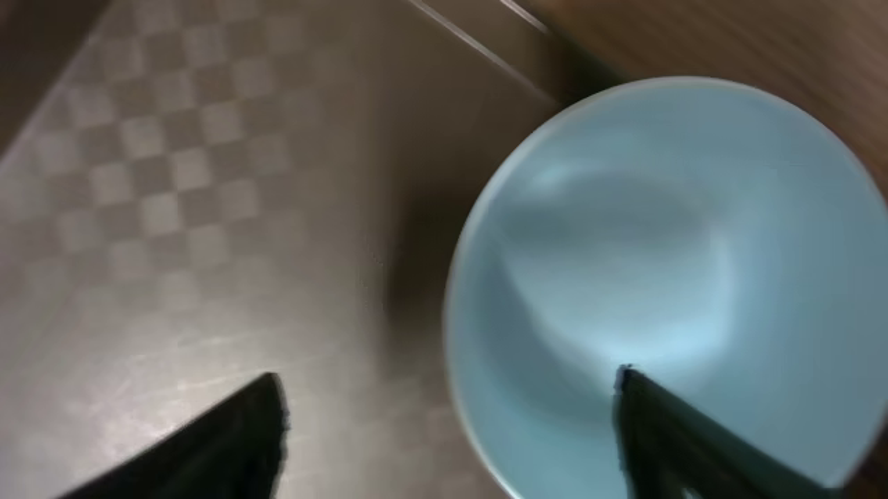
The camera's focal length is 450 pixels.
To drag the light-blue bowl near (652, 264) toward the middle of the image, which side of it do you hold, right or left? left
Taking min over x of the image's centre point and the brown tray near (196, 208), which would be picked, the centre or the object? the object
